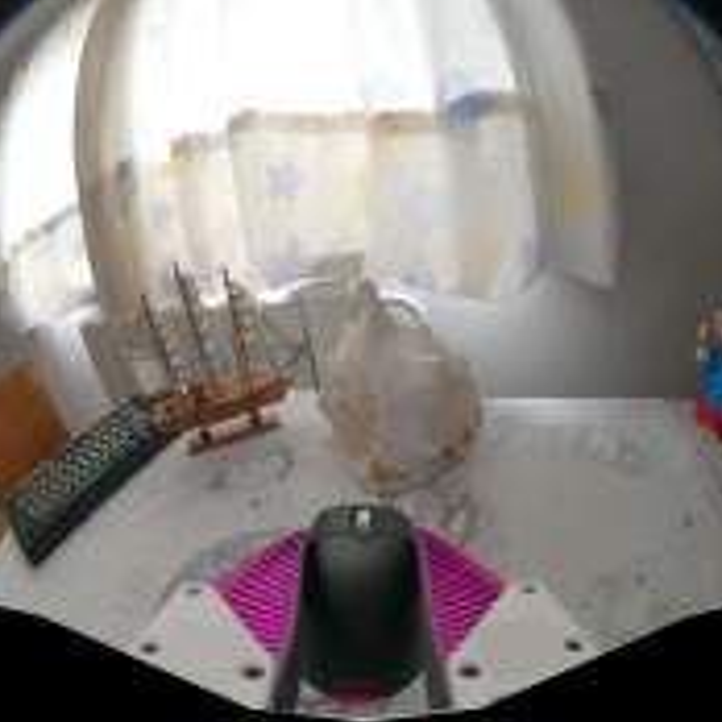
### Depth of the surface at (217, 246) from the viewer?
66.3 cm.

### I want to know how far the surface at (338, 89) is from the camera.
53.0 cm.

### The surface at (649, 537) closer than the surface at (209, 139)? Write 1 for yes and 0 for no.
1

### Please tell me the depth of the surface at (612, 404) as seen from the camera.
43.0 cm.

